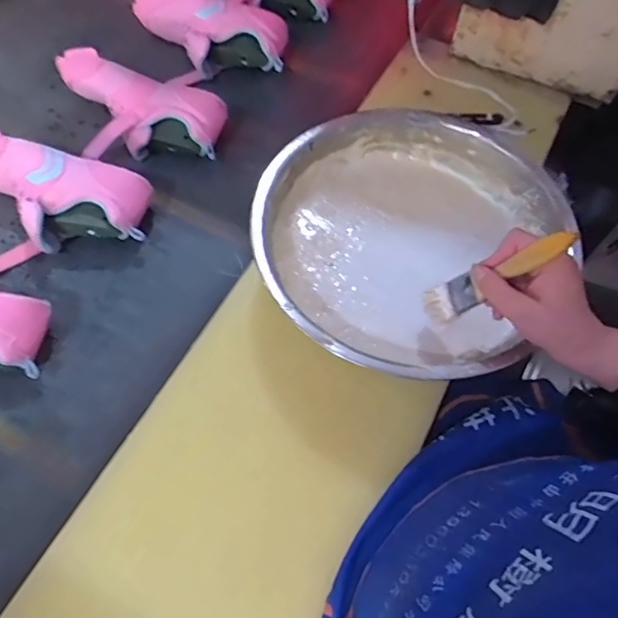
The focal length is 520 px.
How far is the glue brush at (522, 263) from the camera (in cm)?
46.3
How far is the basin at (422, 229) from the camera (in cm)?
57.7
